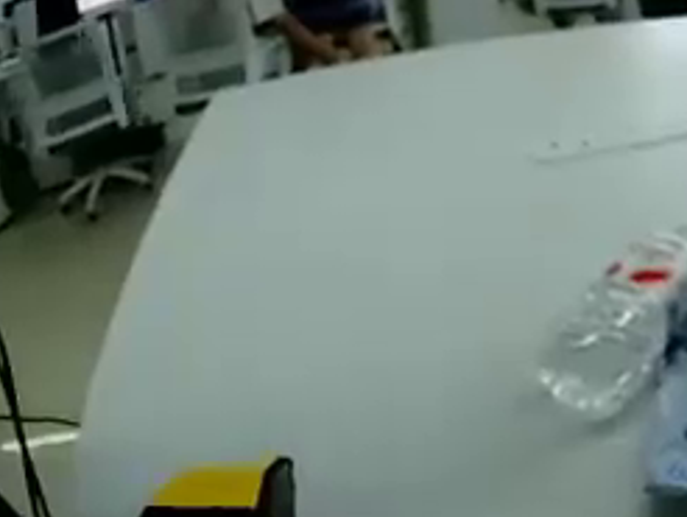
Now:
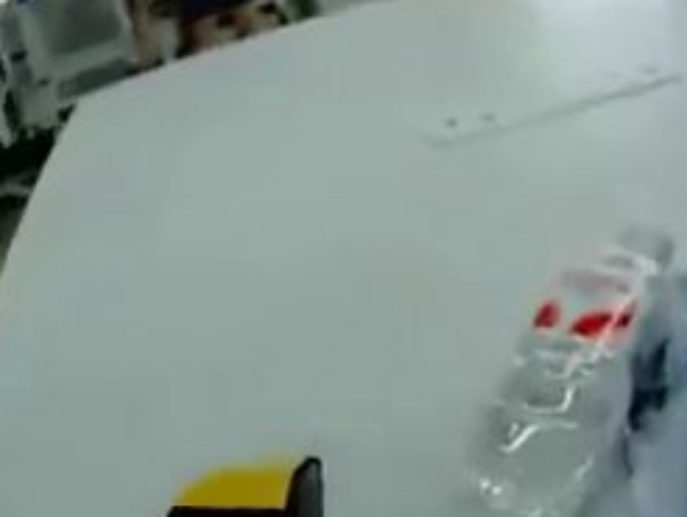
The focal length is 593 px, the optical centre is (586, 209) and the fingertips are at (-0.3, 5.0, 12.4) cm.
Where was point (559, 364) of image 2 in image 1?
[619, 300]
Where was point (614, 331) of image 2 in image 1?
[661, 284]
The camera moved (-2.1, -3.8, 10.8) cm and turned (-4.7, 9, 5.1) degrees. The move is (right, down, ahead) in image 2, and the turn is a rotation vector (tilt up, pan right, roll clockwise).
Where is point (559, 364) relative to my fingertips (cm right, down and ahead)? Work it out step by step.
Same point in image 1: (619, 300)
Lens distortion: small
Corrected for the turn = (619, 300) rotated by (4.7, -9, -5.1) degrees = (532, 252)
Shift in y = 252 − 364 = -112 px
Pixels from centre = 252 − 209 = 43 px
Depth = (focal length × move down − pixels from centre × move ahead) / shift = (593 × (-3.8) − 43 × 10.8) / (-112) = (-2253.4 − 464.4) / (-112) = -2717.8 / (-112) = 24.3 cm
Right of the camera ≈ -1.1 cm
Down from the camera ≈ 6.5 cm
Offset = (right, down, depth) − fingertips = (-1.1, 6.5, 24.3) − (-0.3, 5.0, 12.4) = (-0.8, 1.5, 11.9) cm
If I closed now, would that point be between the fingertips? no
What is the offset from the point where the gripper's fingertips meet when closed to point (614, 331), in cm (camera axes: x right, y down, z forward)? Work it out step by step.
Same point in image 1: (661, 284)
Lens distortion: small
Corrected for the turn = (661, 284) rotated by (4.7, -9, -5.1) degrees = (571, 232)
Shift in y = 232 − 331 = -99 px
Pixels from centre = 232 − 209 = 23 px
Depth = (focal length × move down − pixels from centre × move ahead) / shift = (593 × (-3.8) − 23 × 10.8) / (-99) = (-2253.4 − 248.4) / (-99) = -2501.8 / (-99) = 25.3 cm
Right of the camera = (x − centre x) × depth / focal length = (614 − 586) × 25.3 / 593 = 1.2 cm
Down from the camera = (y − centre y) × depth / focal length = (331 − 209) × 25.3 / 593 = 5.2 cm
Offset = (right, down, depth) − fingertips = (1.2, 5.2, 25.3) − (-0.3, 5.0, 12.4) = (1.5, 0.2, 12.9) cm
If I closed now, would that point be between the fingertips? no
